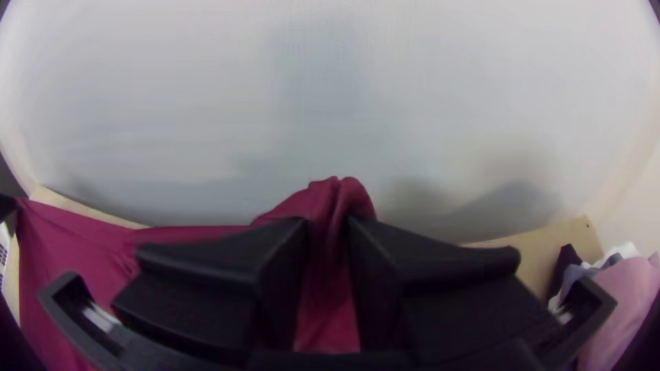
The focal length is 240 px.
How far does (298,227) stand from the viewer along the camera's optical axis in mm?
78

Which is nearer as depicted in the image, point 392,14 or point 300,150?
point 392,14

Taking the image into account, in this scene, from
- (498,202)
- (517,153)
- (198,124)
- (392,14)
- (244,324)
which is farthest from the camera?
(498,202)

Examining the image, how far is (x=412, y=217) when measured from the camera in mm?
258

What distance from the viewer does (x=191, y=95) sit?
0.490 feet

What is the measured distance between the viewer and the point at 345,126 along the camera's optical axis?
0.574 ft

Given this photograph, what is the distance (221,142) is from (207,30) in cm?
9.2

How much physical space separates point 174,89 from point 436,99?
7.78 inches

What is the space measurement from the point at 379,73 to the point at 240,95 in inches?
3.80

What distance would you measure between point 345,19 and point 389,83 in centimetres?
5.3

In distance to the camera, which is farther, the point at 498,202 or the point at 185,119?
the point at 498,202

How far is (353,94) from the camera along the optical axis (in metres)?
0.157

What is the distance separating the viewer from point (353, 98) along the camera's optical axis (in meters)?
0.160

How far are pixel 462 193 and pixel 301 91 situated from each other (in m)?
0.207

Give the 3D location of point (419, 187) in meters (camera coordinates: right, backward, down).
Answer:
(0.089, -0.225, 0.030)

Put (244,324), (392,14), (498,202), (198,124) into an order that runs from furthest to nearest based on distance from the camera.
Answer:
(498,202)
(198,124)
(392,14)
(244,324)

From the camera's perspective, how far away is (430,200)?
23.9 cm

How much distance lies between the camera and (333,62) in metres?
0.142

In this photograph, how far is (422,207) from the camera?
246 mm

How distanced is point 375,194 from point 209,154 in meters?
0.160

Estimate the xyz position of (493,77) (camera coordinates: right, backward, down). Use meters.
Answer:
(0.128, -0.145, -0.062)

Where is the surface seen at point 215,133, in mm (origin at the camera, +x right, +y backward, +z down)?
(-92, -174, -19)

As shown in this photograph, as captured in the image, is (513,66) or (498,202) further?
(498,202)
